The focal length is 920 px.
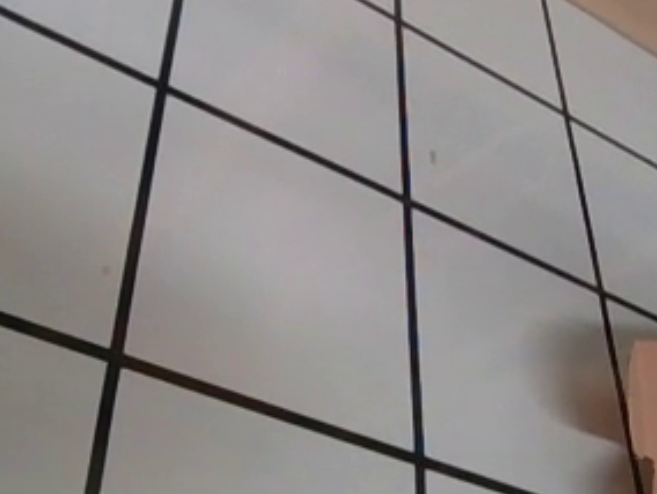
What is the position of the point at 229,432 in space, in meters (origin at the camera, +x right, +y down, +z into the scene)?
(-0.026, 0.049, 0.241)

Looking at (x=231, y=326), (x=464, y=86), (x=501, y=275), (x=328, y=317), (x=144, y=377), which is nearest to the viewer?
(x=144, y=377)

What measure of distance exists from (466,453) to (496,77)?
7.71 inches

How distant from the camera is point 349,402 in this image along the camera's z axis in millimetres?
271

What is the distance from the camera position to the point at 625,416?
1.147ft

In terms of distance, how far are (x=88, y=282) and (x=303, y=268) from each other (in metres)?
0.074

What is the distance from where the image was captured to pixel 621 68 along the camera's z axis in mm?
505

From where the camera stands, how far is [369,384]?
0.918 feet

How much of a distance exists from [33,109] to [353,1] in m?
0.171

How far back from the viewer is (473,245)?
347 mm

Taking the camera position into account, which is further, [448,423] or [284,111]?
[284,111]

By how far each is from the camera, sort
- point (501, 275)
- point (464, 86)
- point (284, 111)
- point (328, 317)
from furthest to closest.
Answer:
point (464, 86) > point (501, 275) > point (284, 111) > point (328, 317)

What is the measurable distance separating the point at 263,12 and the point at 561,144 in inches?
6.24

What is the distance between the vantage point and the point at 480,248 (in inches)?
13.73

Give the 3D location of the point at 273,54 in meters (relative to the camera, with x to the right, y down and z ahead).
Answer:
(-0.021, -0.070, 0.333)

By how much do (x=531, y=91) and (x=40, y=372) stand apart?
0.955 ft

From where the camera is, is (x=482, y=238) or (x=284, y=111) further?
(x=482, y=238)

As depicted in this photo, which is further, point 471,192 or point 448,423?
point 471,192

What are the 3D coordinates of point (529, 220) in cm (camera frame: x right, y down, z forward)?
(8.0, -1.1, 37.7)

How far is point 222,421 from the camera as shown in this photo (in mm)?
241

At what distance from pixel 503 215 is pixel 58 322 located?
0.654ft

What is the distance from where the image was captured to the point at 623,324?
1.245 ft

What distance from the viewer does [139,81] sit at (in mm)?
286
